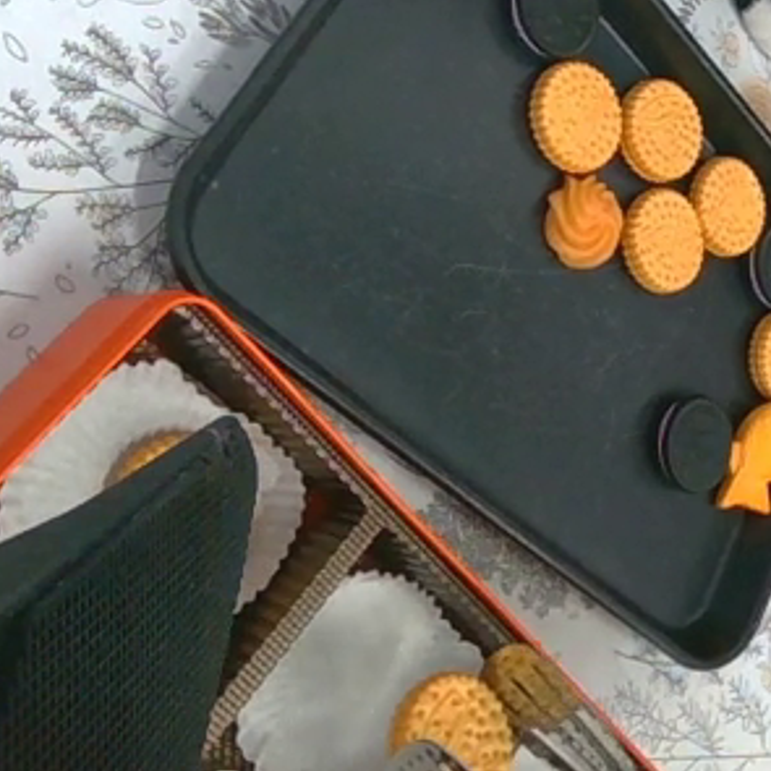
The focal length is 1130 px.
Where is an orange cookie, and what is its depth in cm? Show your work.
Position in the image: (576, 121)
Opposite edges: (574, 64), (574, 173)
Size in pixels = 173 - 64 = 109 px
Real size ≈ 4.8 cm
Distance from the camera = focal length * real size / size in pixels = 1130 * 4.8 / 109 = 49.8 cm
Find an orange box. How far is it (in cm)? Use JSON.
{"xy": [53, 382], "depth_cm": 32.0}
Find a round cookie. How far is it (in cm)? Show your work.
Position in the image: (659, 244)
Opposite edges: (663, 189), (663, 294)
Size in pixels = 294 - 189 = 105 px
Real size ≈ 4.8 cm
Distance from the camera = focal length * real size / size in pixels = 1130 * 4.8 / 105 = 51.7 cm
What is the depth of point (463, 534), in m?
0.461
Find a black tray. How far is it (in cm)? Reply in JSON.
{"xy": [359, 192], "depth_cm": 43.4}
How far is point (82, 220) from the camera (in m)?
0.367
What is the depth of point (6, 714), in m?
0.080
